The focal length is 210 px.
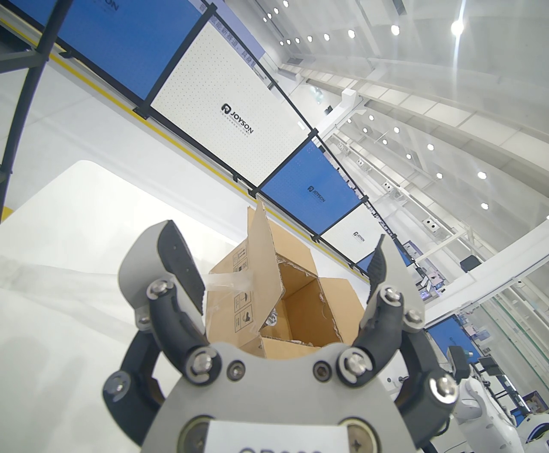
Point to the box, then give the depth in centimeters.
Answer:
(300, 300), 66.6 centimeters

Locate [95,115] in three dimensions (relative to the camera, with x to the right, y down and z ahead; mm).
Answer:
(-1413, -856, 1474)

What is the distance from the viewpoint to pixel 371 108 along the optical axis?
6270 millimetres

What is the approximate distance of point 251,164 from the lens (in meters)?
2.551

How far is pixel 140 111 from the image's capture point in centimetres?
192.8

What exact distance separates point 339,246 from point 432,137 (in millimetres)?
4483

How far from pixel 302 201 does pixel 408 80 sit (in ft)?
17.191

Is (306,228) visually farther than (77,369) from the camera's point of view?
Yes

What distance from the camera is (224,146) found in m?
2.342

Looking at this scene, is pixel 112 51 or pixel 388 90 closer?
pixel 112 51

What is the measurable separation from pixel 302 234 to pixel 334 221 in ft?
1.937

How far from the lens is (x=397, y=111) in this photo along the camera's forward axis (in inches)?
231.57

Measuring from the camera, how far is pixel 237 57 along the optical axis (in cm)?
184.0

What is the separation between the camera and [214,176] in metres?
2.303

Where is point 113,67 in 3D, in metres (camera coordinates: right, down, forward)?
(-1.496, -1.430, 1.695)

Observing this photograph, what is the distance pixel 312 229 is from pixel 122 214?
3.156 meters

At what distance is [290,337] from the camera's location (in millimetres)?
617

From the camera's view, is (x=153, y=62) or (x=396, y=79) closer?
(x=153, y=62)
